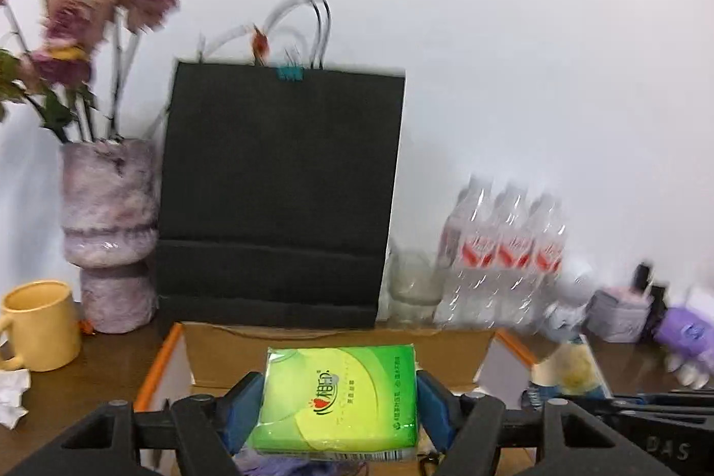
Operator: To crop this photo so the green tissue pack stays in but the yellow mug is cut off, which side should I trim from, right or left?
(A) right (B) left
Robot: (B) left
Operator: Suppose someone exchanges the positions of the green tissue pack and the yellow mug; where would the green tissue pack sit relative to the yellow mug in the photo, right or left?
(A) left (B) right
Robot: (A) left
